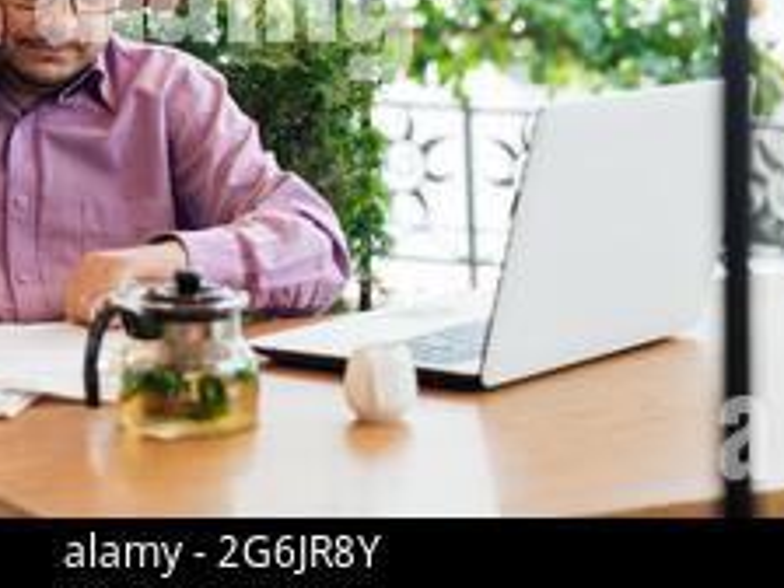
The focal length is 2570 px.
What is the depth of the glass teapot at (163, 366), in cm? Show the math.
Edge pixels: (82, 361), (259, 362)
Physical size ≈ 14.0 cm
Size in the image = √((259 - 82)² + (362 - 361)²) = 177 px
Depth = focal length · physical size / size in the image = 2570 · 14.0 / 177 = 203.3 cm
